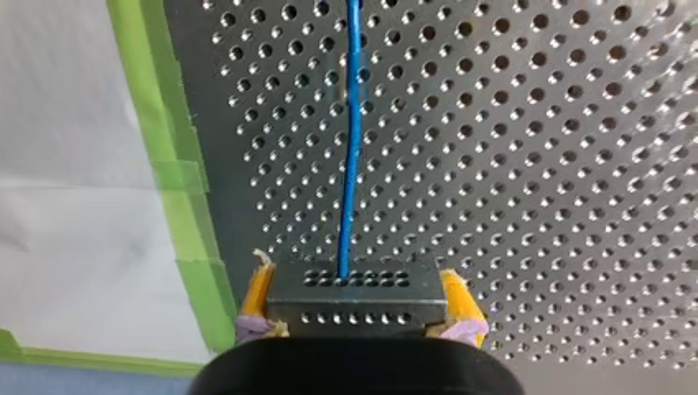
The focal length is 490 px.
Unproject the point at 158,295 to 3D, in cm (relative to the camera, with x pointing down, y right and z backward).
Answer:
(7.6, -17.4, -45.1)

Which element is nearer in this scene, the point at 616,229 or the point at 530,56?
the point at 530,56

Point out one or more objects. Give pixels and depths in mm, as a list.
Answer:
- desk (535, 165): 311 mm

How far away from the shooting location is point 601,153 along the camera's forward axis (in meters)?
0.303

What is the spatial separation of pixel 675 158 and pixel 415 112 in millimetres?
154

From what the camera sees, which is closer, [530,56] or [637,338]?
[530,56]

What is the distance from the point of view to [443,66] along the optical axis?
292 millimetres

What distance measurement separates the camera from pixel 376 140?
32.5 cm

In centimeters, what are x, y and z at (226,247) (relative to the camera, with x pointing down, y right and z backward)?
(2.9, -10.1, -40.1)

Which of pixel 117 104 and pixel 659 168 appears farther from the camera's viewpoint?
pixel 117 104

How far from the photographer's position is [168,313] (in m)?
0.461

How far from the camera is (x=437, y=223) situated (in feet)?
1.139

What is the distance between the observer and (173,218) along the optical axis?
0.396m

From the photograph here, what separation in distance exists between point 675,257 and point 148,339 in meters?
0.453

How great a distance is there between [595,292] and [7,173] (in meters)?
0.479

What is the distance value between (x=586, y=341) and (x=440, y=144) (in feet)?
0.634

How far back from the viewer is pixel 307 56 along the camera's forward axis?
0.305 meters

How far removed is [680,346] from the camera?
359mm
